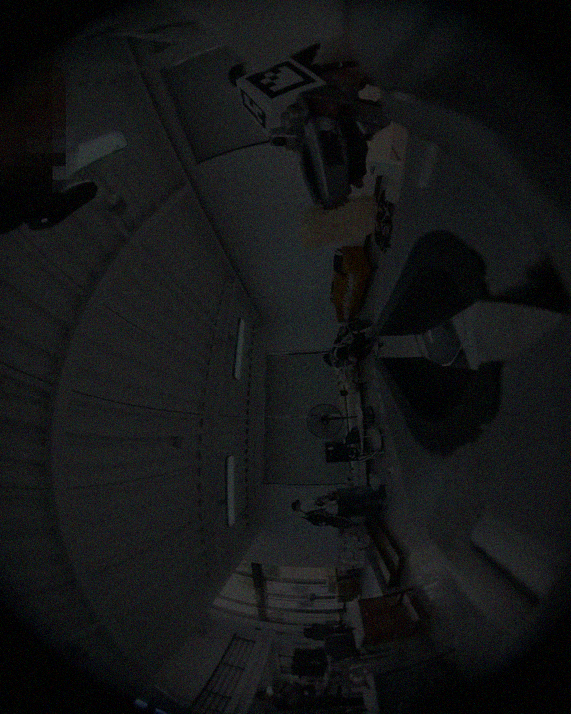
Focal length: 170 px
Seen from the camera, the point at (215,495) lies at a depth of 191 cm.
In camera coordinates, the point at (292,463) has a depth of 354 cm.
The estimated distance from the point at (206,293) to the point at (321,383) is 314 cm.
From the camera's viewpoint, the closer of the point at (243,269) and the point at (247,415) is the point at (243,269).
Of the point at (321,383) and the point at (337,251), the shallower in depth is the point at (337,251).
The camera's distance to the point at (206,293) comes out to 244 cm.
